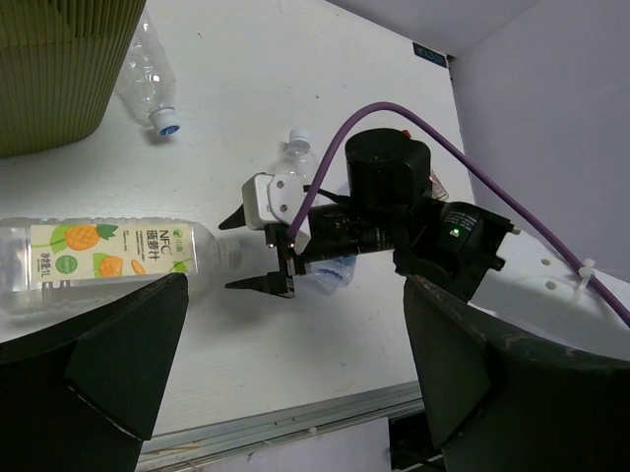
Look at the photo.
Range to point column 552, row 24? ~0.758 m
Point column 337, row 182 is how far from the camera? ~0.634 m
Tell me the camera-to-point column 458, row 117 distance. ~0.932 m
